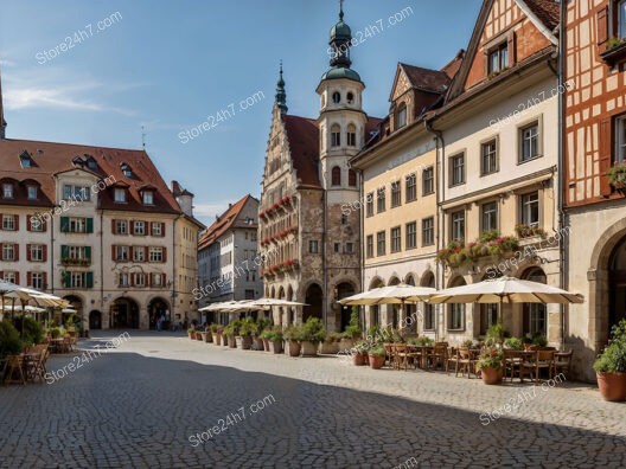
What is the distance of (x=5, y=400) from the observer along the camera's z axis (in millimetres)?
14868

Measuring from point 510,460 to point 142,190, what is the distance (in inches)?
2470

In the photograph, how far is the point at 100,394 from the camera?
16107mm

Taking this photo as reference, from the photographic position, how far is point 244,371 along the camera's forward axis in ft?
73.8

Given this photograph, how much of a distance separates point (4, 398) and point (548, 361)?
12.9 meters

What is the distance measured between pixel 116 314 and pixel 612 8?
194 feet

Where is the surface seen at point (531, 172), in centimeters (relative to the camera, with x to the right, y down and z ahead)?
(656, -187, 2226)

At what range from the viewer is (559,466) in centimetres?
904

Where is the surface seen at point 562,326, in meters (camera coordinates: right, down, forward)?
(6.78, 2.50, 20.19)

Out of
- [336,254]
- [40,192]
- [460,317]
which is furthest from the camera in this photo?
[40,192]

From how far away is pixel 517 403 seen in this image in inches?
582

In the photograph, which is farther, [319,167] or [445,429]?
[319,167]

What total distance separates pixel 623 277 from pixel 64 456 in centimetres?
1414

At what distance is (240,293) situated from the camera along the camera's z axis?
79.5 metres

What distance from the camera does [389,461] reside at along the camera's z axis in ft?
30.3

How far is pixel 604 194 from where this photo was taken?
18.6 meters

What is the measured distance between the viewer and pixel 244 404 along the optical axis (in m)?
14.5

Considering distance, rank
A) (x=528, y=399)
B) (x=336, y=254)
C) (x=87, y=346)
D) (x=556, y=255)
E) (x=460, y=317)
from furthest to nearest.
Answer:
(x=336, y=254) → (x=87, y=346) → (x=460, y=317) → (x=556, y=255) → (x=528, y=399)

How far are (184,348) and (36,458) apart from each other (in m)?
27.7

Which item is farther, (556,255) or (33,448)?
(556,255)

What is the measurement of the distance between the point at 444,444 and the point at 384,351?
44.2ft

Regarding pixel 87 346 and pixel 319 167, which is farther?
pixel 319 167

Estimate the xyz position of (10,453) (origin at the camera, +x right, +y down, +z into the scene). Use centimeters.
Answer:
(-399, 288, 965)
